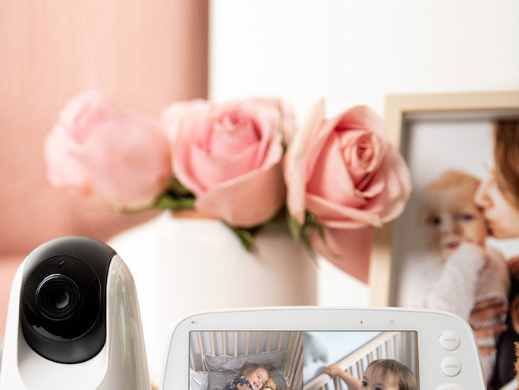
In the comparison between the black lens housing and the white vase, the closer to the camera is the black lens housing.
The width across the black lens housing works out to 0.04 metres.
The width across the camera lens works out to 0.02 metres.
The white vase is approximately 0.12 metres in width.
